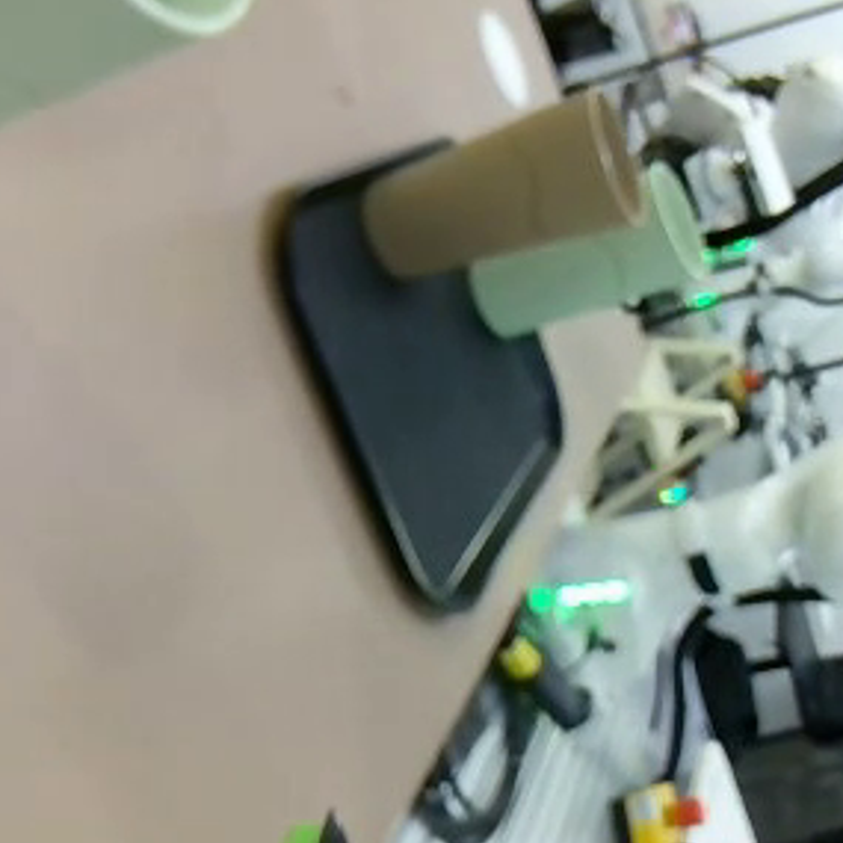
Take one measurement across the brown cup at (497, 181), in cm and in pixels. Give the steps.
True size ≈ 6.9 cm
Edges: (486, 135), (514, 250)
Size in pixels = √((514 - 486)² + (250 - 135)²) = 118 px
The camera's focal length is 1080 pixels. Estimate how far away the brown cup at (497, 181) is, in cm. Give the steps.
Distance from the camera = focal length · true size / size in pixels = 1080 · 6.9 / 118 = 63.2 cm
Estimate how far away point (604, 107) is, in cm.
60.5
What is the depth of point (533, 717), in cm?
104.9
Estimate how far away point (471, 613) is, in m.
0.667
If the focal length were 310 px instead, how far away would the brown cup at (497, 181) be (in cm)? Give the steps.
Distance from the camera = focal length · true size / size in pixels = 310 · 6.9 / 118 = 18.1 cm
